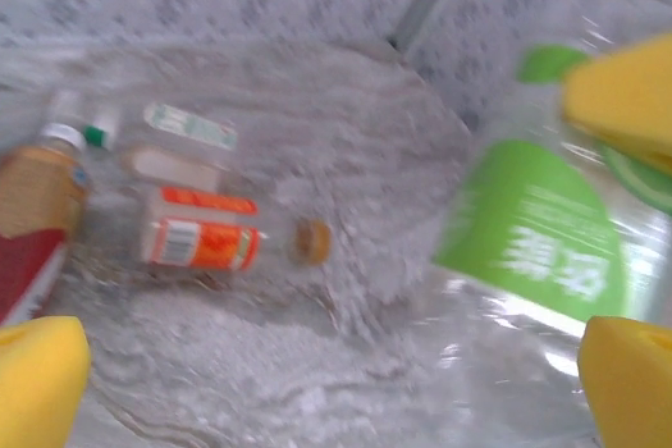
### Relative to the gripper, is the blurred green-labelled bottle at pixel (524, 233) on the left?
No

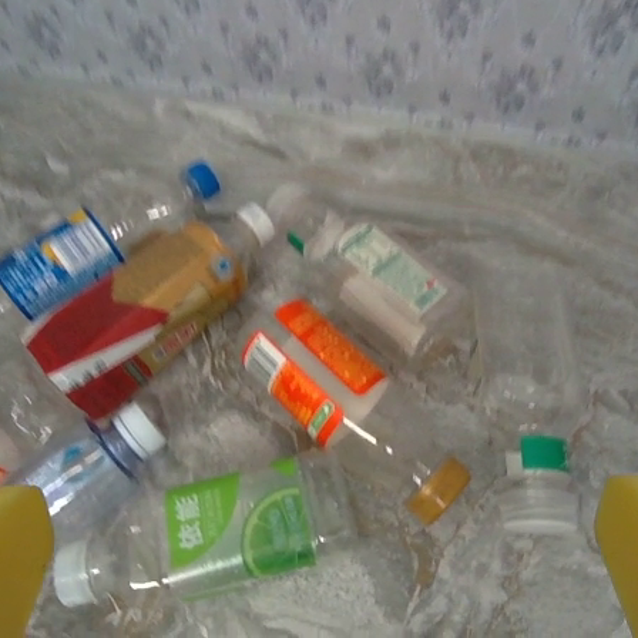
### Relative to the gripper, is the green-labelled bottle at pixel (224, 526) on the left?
Yes

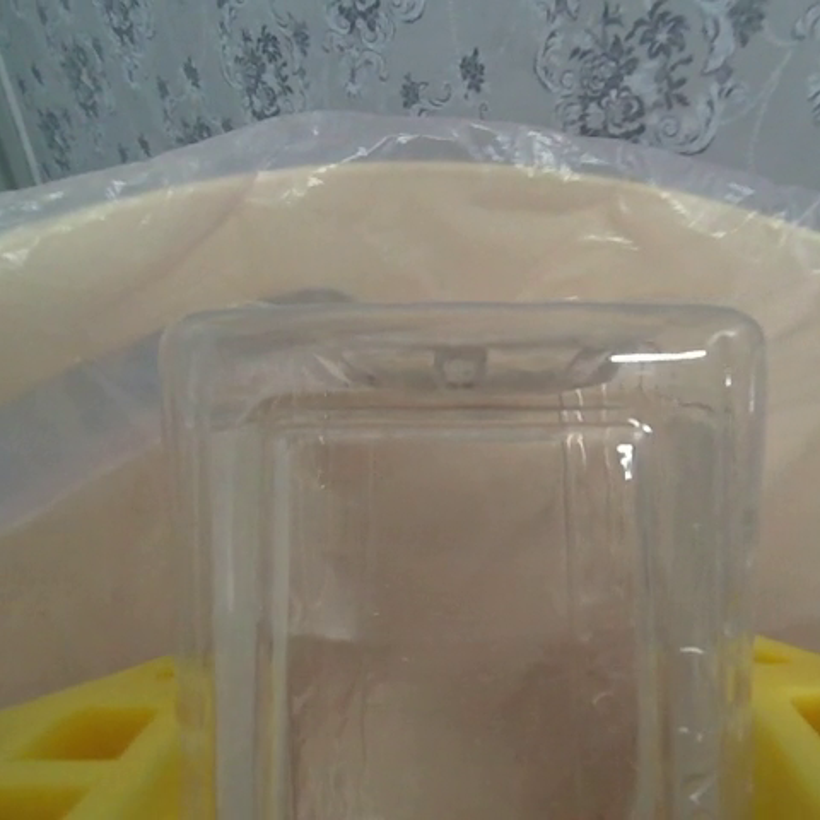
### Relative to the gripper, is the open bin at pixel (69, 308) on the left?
Yes

